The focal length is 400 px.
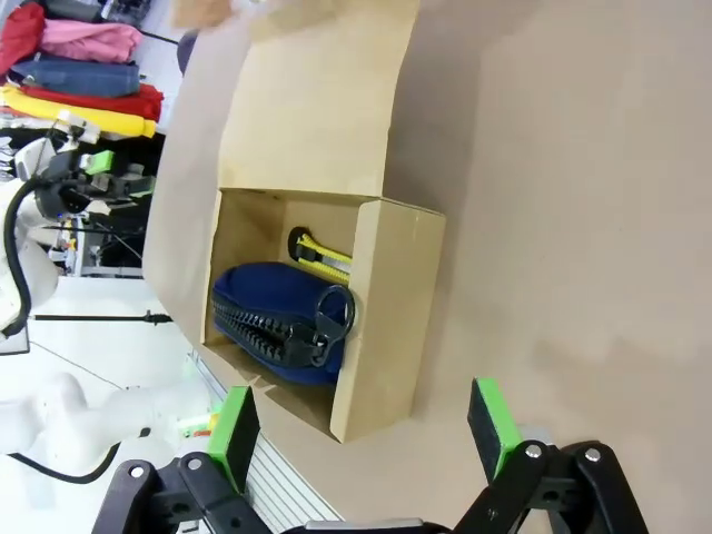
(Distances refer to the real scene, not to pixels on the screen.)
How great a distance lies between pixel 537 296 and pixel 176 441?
851 mm

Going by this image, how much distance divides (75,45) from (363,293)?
6.155 feet

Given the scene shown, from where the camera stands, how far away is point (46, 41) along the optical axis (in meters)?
1.135

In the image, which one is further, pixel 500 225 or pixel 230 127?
pixel 230 127

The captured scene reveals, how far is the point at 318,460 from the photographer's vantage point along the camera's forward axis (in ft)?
1.382

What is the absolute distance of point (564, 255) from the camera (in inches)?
10.02

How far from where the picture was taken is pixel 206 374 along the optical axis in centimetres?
87.7

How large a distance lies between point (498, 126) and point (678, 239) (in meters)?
0.161

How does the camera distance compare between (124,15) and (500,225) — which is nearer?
(500,225)

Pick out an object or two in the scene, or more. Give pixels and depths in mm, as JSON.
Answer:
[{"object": "yellow-and-black utility knife", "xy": [317, 256], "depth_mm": 425}]

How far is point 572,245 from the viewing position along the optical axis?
0.251 m

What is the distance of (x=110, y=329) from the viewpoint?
98.7 cm

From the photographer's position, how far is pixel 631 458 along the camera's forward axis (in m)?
0.209

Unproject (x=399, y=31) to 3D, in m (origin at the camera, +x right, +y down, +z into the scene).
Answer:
(0.032, -0.178, 0.258)

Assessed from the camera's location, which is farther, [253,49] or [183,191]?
[183,191]

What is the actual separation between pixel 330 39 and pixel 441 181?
0.158 metres

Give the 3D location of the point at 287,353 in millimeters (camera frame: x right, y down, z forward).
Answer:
(-50, 57, 285)

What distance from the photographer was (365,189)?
10.48 inches
